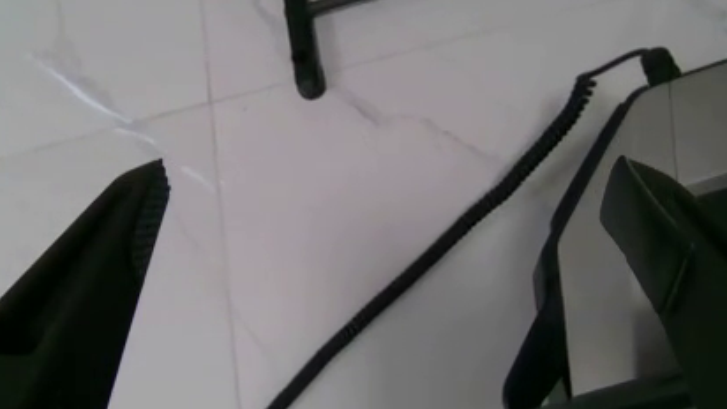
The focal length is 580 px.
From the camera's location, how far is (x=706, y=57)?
738 millimetres

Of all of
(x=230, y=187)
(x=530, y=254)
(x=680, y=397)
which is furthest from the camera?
(x=230, y=187)

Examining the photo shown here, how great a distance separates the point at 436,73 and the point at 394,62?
0.064 meters

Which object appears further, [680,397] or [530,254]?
[530,254]

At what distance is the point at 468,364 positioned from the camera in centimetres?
71.9

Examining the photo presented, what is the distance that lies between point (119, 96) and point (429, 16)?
0.504 meters

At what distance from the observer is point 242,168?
0.833 meters

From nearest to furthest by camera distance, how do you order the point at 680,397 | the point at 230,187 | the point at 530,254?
the point at 680,397 → the point at 530,254 → the point at 230,187

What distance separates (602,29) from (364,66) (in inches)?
12.85

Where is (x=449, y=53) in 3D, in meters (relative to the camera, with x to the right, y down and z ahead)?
(0.120, -0.213, 0.811)

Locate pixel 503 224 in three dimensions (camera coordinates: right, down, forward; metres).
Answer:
(0.179, 0.026, 0.744)

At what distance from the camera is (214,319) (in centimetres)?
79.3

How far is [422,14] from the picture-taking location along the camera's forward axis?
32.80 inches

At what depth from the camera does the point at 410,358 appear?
2.407 ft

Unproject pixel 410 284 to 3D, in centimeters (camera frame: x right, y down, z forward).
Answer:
(6.0, 10.4, 75.0)

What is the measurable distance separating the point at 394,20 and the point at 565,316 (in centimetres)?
53.2

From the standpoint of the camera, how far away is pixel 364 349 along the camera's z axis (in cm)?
74.6

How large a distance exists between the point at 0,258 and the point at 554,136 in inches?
33.11

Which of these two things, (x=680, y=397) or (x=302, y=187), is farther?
(x=302, y=187)

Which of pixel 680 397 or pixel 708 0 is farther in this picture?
pixel 708 0

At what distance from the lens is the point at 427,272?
0.751 meters

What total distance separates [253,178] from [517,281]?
389mm

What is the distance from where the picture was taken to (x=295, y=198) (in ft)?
2.655
